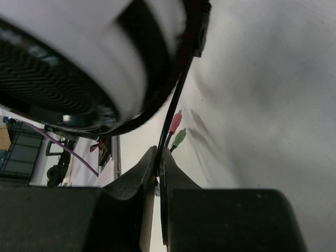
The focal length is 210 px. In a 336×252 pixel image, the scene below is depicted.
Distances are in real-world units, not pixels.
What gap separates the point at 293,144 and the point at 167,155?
8.1 centimetres

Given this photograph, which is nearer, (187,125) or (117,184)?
(117,184)

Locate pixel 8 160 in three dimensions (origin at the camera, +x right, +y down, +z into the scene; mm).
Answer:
(-1782, 343, 2270)

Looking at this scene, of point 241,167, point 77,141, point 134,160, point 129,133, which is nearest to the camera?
point 241,167

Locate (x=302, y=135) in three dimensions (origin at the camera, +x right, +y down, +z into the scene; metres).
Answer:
(0.083, 0.004, 0.126)

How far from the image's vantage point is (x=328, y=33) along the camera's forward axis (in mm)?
127

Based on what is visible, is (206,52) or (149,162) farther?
(206,52)

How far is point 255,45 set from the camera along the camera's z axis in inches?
6.99

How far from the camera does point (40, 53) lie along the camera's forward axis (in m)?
0.059

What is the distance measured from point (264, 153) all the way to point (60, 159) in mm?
1079

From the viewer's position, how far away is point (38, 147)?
8.367 ft

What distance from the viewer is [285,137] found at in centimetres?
13.5

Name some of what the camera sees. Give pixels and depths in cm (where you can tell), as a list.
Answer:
- earcup [89, 57]: 6.3 cm
- thin black cord [172, 111]

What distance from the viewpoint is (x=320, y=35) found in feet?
0.431

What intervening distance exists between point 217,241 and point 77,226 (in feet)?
0.069

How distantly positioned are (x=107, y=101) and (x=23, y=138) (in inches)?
117.45

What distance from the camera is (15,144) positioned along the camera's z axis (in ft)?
7.894

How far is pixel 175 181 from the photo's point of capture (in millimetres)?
85
